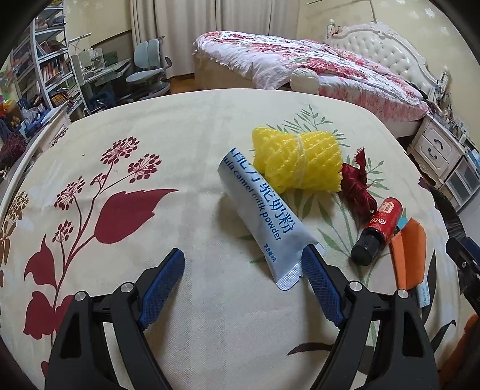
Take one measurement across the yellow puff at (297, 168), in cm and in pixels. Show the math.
Real span ≈ 3.9 cm
Endpoints: (297, 134), (297, 188)
Span in pixels = 188 - 134 = 54 px
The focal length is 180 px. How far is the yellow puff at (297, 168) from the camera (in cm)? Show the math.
Depth = focal length * real span / span in pixels = 180 * 3.9 / 54 = 13.0 cm
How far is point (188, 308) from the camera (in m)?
0.097
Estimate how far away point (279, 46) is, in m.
0.895
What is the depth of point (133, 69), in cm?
162.5
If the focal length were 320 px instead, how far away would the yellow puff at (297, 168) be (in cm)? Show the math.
Depth = focal length * real span / span in pixels = 320 * 3.9 / 54 = 23.1 cm
